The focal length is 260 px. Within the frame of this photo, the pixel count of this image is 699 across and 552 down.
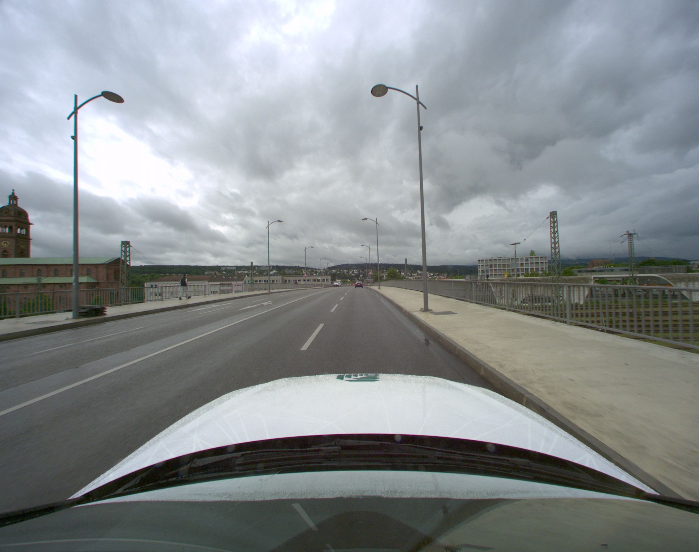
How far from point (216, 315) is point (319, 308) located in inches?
175

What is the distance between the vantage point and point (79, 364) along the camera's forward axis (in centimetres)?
529

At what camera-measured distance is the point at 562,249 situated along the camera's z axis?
2214cm

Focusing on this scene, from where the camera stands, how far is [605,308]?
5.07 metres

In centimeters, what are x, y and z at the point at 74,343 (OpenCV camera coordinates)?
(-732, 179, 714)

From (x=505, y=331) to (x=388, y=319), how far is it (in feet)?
13.8

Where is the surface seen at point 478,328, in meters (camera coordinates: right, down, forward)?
(3.34, 1.35, 6.72)

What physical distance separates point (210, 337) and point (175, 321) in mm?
3850

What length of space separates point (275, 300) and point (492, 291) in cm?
1313

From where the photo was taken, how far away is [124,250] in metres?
23.3

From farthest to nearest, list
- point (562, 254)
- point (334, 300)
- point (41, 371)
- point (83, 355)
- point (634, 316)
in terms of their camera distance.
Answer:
1. point (562, 254)
2. point (334, 300)
3. point (83, 355)
4. point (41, 371)
5. point (634, 316)

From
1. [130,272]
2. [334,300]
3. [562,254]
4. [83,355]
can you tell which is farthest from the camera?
[130,272]

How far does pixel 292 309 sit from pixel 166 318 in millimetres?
5163

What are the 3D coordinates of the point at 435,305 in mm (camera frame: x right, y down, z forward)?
(3876, 1320, 11713)

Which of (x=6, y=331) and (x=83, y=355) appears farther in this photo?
(x=6, y=331)

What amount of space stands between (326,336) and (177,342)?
12.5 ft

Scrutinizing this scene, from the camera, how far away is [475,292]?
35.8 ft

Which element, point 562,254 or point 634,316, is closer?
point 634,316

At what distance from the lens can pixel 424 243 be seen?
32.2ft

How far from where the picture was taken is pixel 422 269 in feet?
32.1

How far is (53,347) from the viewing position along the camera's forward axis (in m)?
6.75

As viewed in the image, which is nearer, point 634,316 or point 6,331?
point 634,316

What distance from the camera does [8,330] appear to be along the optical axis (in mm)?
8483
